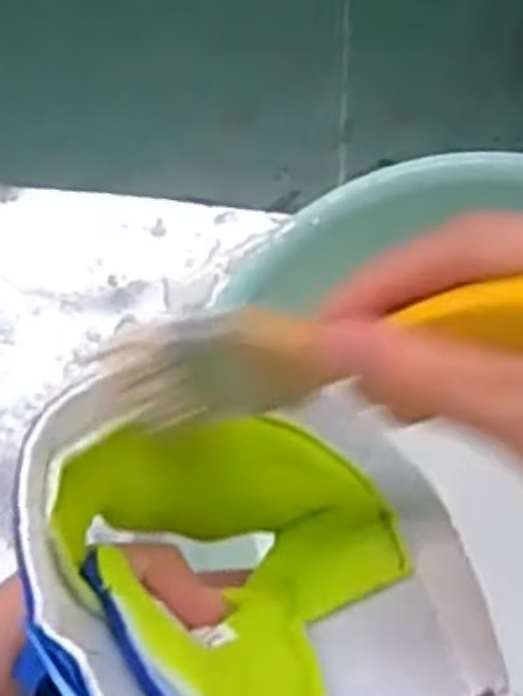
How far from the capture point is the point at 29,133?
0.663 m

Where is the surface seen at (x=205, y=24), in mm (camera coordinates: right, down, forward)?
(-39, -221, 672)

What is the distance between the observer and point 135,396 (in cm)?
30.9

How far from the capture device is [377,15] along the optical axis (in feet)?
2.182

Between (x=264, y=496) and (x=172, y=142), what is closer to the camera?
(x=264, y=496)

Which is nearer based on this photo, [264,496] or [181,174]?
[264,496]

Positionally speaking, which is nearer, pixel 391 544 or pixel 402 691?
pixel 402 691

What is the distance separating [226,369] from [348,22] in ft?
1.416

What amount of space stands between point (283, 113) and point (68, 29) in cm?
15.9

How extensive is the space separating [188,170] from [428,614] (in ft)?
1.305

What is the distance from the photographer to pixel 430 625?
1.050ft

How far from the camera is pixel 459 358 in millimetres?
242

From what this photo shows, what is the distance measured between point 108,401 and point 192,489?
0.176 ft

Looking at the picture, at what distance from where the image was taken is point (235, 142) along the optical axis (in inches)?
25.77

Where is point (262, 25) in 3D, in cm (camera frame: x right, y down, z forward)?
(0.0, -21.9, 66.9)

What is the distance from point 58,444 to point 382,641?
4.53 inches

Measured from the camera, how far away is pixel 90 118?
26.15 inches

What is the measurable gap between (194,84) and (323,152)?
101 mm

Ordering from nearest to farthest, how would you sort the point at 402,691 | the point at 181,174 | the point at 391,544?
1. the point at 402,691
2. the point at 391,544
3. the point at 181,174

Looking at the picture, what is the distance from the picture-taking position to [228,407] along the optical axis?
312mm

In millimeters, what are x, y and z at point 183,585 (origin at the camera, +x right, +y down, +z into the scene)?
(-25, 75, 338)

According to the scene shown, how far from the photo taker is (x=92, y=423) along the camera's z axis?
0.302 meters

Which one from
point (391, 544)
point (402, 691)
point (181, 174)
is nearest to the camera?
point (402, 691)
